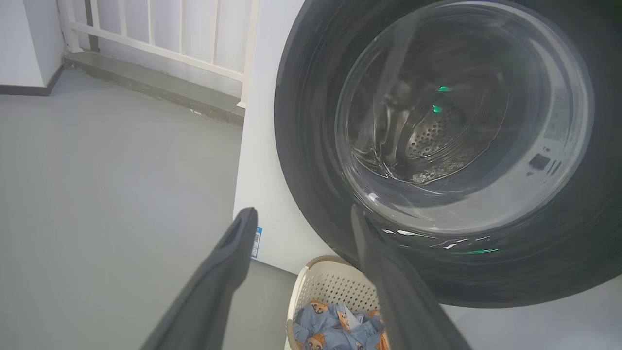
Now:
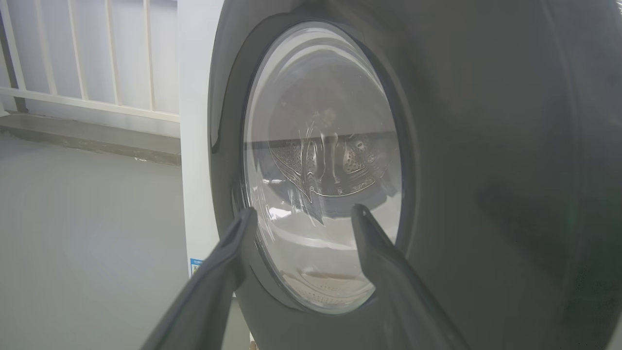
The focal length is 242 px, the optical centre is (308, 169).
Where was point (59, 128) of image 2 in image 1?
[125, 70]
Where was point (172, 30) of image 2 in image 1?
out of view
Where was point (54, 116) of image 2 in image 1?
[122, 58]
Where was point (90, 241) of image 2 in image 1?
[143, 182]
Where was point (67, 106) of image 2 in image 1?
[134, 49]
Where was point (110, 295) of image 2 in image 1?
[155, 238]
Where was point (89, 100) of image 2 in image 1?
[155, 45]
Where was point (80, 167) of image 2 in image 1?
[141, 110]
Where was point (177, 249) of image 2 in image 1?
[221, 205]
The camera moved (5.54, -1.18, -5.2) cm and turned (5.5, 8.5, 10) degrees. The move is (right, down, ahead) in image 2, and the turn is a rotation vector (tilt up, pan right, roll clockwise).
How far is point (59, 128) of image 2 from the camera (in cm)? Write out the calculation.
Same point in image 1: (125, 70)
Lens distortion: too large to triangulate
Depth ≈ 115.7 cm
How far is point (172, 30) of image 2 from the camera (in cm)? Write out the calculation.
Same point in image 1: out of view, so can't triangulate
Depth ≈ 99.7 cm
